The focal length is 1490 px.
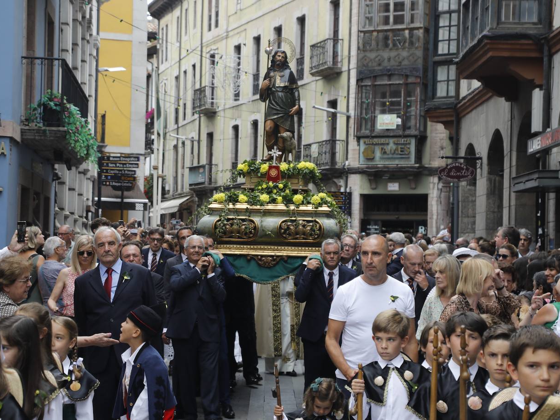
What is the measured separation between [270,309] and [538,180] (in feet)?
24.2

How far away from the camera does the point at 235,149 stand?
76904 mm

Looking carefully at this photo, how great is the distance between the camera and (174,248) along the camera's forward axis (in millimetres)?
22477

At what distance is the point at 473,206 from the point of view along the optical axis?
45051 mm

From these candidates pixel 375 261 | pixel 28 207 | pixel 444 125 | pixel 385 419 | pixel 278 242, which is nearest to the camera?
pixel 385 419

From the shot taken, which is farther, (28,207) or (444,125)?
(444,125)

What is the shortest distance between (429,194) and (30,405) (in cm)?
5124

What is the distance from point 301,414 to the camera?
35.2 feet

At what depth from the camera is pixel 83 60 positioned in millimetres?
44063

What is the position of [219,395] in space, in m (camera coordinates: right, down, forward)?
(-0.62, 1.92, 15.40)

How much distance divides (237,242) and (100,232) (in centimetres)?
525

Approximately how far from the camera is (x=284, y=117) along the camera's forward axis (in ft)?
68.9

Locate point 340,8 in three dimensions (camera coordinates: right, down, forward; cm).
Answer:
(254, -842, 6218)

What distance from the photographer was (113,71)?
206ft

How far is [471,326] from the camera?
906 centimetres

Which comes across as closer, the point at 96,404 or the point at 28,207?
the point at 96,404

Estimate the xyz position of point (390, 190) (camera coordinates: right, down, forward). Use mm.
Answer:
(4417, -758, 59388)

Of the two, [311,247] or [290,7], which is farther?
[290,7]

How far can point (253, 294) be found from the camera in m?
18.8

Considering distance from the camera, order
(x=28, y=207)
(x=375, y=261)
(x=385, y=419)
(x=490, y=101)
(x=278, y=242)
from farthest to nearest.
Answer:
(x=490, y=101)
(x=28, y=207)
(x=278, y=242)
(x=375, y=261)
(x=385, y=419)

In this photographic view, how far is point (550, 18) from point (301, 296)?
1592 centimetres

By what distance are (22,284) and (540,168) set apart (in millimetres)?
21305

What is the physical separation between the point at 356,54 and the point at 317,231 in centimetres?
4275
